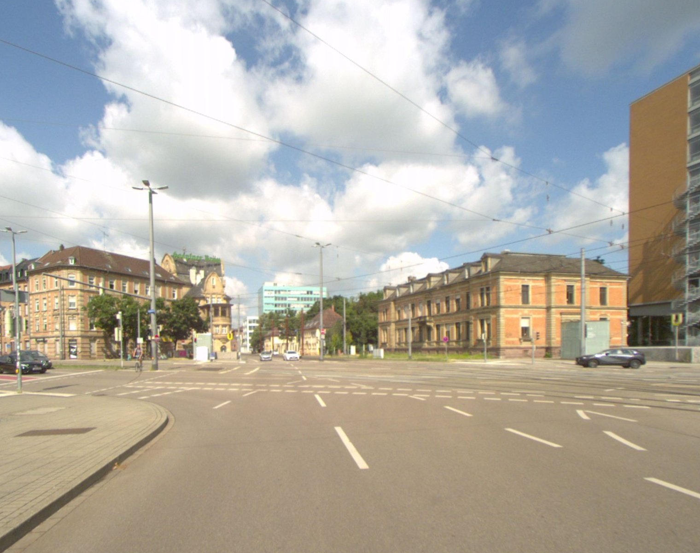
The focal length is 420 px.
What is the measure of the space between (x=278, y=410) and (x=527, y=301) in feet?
169

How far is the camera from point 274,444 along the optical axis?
6991 millimetres

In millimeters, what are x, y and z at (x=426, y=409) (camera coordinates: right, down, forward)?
(1968, 3493, 10902)

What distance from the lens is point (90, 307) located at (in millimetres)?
61109

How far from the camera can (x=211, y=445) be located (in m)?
6.92

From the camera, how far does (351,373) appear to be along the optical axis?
85.1ft

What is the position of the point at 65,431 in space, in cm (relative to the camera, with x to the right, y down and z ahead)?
(-593, 316, 763)

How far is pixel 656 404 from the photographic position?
12.6m

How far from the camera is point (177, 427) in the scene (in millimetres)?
8475

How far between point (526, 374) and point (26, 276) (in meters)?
79.3

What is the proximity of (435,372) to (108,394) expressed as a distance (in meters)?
18.7

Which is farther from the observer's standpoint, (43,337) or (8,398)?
(43,337)

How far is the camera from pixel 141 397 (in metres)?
14.7

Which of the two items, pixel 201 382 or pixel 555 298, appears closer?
pixel 201 382

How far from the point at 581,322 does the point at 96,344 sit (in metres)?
69.4

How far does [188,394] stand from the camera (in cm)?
1525

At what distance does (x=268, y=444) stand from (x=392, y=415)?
160 inches

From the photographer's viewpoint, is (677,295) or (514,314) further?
(677,295)

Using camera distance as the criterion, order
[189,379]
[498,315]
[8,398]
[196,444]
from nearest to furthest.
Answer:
[196,444] → [8,398] → [189,379] → [498,315]

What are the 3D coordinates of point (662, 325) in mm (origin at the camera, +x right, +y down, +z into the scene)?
(54241, 9516, 81373)

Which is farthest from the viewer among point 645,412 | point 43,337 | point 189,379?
point 43,337

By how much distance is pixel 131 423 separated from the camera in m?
8.59

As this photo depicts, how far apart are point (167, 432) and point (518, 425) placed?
292 inches
